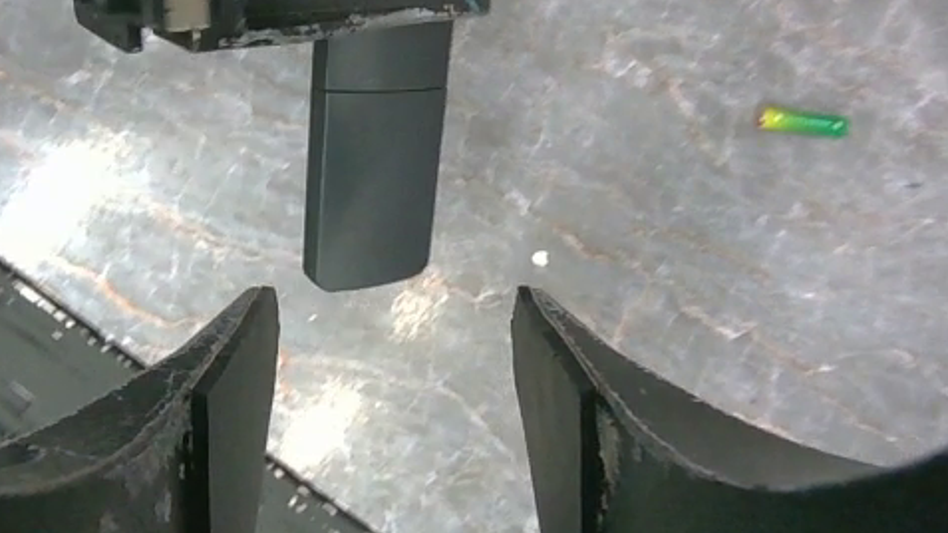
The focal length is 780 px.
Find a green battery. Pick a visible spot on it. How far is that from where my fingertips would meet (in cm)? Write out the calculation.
Where the fingertips would meet: at (392, 307), depth ≈ 14.9 cm
Green battery: at (776, 120), depth ≈ 36.7 cm
Ahead = object depth - fingertip depth = 36.7 - 14.9 = 21.8 cm
Right of the fingertips ≈ 17.9 cm
Down from the fingertips ≈ -6.2 cm
Total distance = √(ahead² + right² + down²) = √(21.8² + 17.9² + (-6.2)²) = 28.9 cm
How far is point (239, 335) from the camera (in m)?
0.117
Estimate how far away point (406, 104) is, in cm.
20.4
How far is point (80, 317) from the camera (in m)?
0.349
